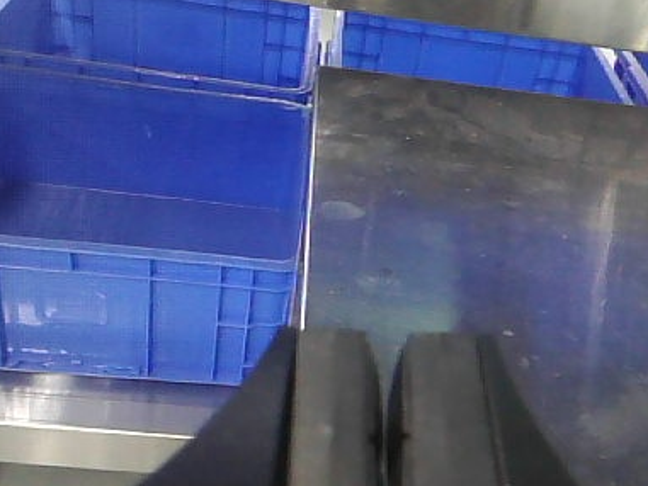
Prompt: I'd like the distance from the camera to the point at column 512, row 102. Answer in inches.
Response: about 22.0 inches

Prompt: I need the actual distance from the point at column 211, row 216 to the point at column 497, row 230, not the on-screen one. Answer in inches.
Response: about 27.6 inches

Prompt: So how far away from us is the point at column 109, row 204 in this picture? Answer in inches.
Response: about 43.0 inches

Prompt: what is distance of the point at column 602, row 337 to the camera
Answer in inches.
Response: about 15.1 inches

